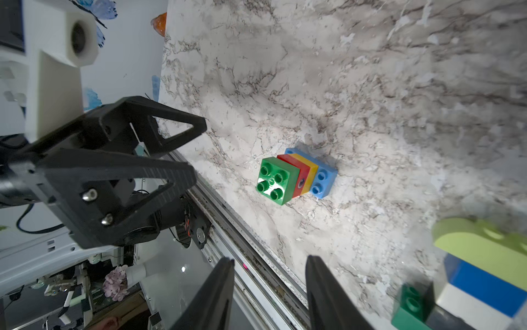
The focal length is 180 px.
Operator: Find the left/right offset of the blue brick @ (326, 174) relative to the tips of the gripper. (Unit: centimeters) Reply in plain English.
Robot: The lateral move that lines the hand up with the blue brick @ (326, 174) is 6.6 cm to the right.
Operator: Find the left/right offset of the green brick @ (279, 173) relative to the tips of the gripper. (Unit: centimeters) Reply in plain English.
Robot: The lateral move that lines the hand up with the green brick @ (279, 173) is 1.1 cm to the right.
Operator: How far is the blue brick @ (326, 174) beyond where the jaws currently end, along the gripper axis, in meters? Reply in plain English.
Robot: Along the tool axis, the blue brick @ (326, 174) sits beyond the tool tip by 0.112 m.
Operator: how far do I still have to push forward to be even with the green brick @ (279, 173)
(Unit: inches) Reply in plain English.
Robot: Counting only the direction the gripper points, the green brick @ (279, 173) is ahead of the jaw tips by 3.2 in.
